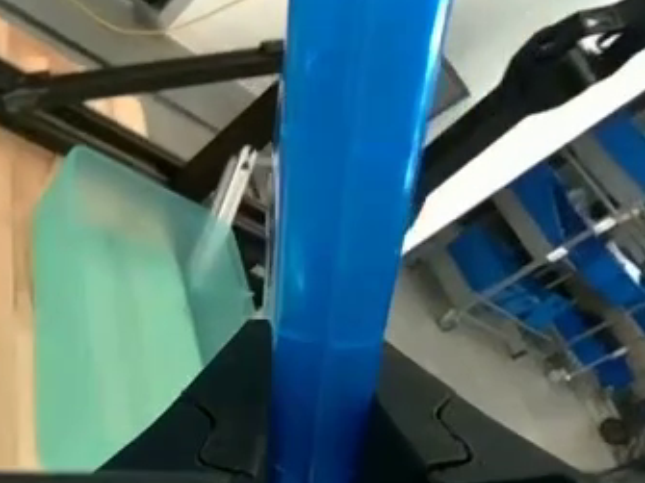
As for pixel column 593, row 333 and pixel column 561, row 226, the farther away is pixel column 593, row 333.
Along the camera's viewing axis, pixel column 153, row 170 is 0.7 m out.
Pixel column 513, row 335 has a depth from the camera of 4.2 m.
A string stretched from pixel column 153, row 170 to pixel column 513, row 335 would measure 3.9 m.
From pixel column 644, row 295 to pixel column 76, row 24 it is 3.7 m.
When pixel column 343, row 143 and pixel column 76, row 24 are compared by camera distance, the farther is pixel column 76, row 24.
